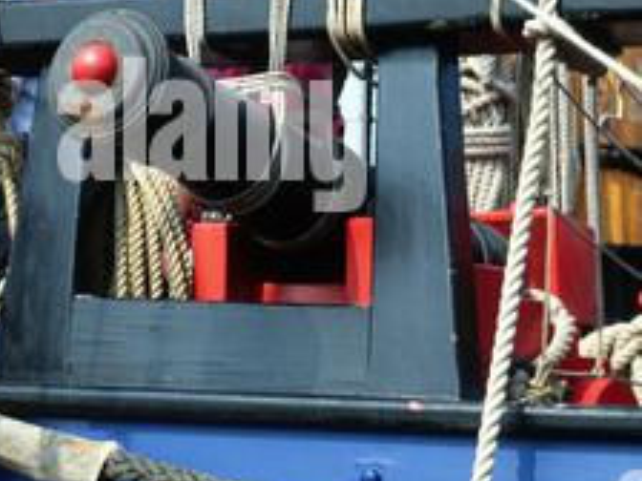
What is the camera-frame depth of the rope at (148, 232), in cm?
596.9
